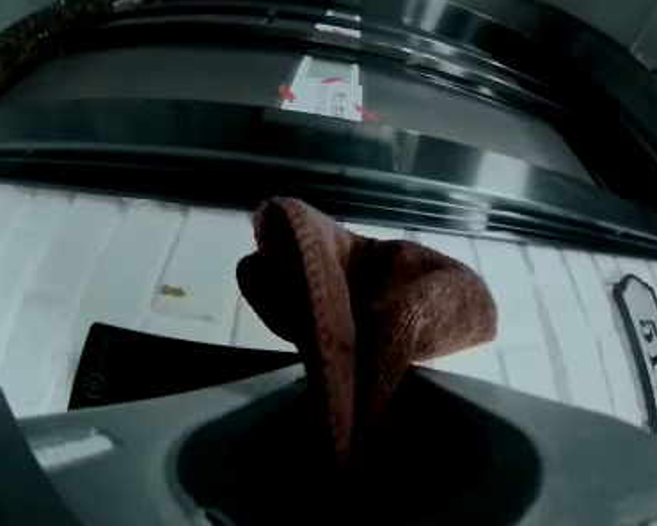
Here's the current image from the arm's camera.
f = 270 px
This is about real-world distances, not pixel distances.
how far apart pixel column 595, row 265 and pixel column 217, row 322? 408 millimeters
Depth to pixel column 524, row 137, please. 781 millimeters
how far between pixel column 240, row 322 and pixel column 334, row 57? 1091 millimeters
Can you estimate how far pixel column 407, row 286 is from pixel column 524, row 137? 1092 millimeters
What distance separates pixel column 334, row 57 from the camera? 872 millimeters
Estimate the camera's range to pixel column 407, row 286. 96 millimeters
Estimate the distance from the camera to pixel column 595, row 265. 240 millimeters
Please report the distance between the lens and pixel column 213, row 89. 669 millimeters
